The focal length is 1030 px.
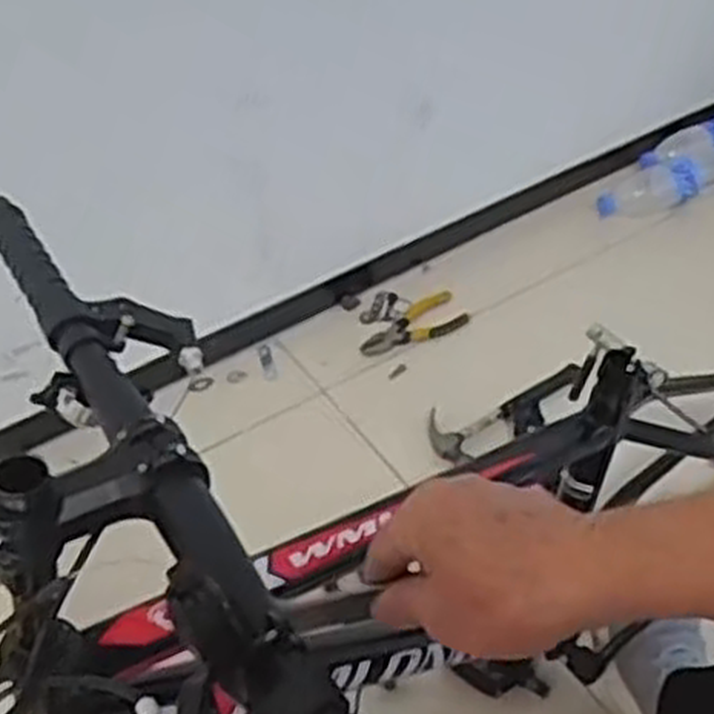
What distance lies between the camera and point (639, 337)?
150.9 centimetres

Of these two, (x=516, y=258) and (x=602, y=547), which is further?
(x=516, y=258)

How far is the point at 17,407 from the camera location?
3.939 ft

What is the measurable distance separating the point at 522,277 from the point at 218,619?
1155mm

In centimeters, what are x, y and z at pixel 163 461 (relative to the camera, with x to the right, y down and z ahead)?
(-9.4, 5.1, 50.0)

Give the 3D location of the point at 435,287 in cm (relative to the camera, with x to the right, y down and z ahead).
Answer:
(11.0, -9.7, 145.5)

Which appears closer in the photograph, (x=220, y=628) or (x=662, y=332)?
(x=220, y=628)

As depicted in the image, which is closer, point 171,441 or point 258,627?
point 258,627

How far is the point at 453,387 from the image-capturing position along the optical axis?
1368mm

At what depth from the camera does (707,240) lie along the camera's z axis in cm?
156.4

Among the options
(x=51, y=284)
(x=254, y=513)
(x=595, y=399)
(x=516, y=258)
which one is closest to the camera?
(x=51, y=284)

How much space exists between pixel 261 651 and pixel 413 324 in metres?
0.989

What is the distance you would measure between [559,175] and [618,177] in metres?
0.095

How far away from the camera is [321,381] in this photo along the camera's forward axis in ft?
4.391

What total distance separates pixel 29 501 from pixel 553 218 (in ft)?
3.899

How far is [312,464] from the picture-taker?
125.9 cm

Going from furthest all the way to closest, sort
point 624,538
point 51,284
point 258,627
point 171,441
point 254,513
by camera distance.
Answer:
point 254,513, point 51,284, point 171,441, point 258,627, point 624,538

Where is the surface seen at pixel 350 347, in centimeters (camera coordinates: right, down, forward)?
(-0.8, -1.2, 137.1)

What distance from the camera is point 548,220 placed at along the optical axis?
154.7 centimetres

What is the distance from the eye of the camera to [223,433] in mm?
1271

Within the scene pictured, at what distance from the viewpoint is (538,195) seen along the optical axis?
1.547m

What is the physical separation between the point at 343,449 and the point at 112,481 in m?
0.786

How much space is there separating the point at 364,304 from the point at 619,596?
1043mm
